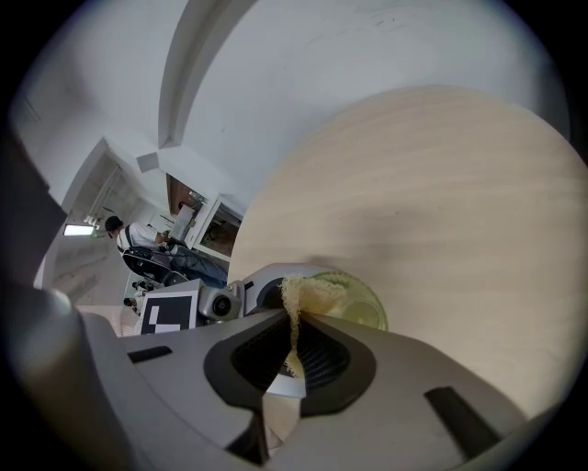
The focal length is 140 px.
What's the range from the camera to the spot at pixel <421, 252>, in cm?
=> 13.3 cm
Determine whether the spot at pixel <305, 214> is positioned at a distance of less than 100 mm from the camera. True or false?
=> false
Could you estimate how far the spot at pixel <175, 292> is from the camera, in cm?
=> 10.3 cm
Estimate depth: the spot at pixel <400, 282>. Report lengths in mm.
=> 137 mm
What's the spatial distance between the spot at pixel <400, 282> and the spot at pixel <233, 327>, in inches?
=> 6.8 in
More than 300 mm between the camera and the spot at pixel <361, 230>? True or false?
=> false
